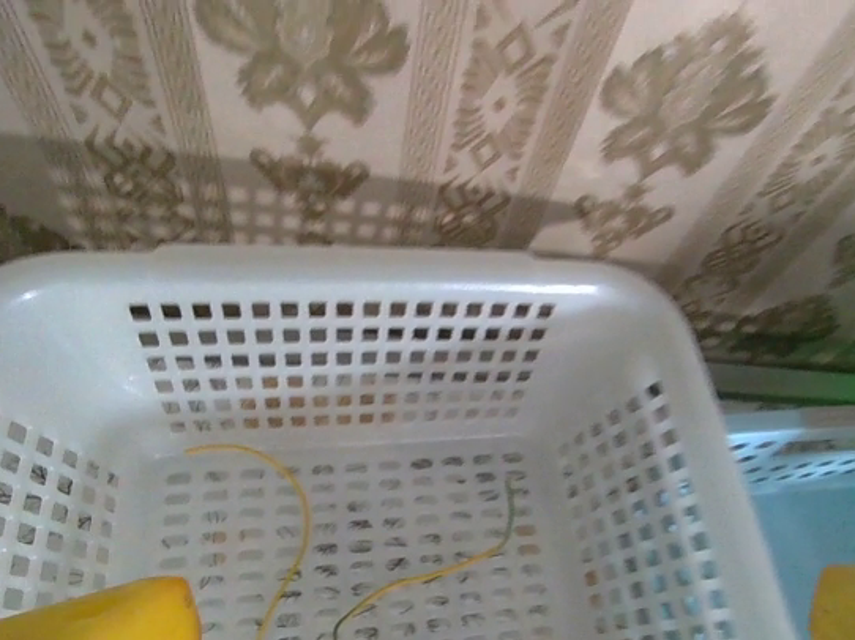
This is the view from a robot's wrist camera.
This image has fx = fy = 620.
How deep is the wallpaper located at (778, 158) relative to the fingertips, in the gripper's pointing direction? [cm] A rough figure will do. About 21 cm.
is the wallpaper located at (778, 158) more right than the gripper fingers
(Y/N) Y.
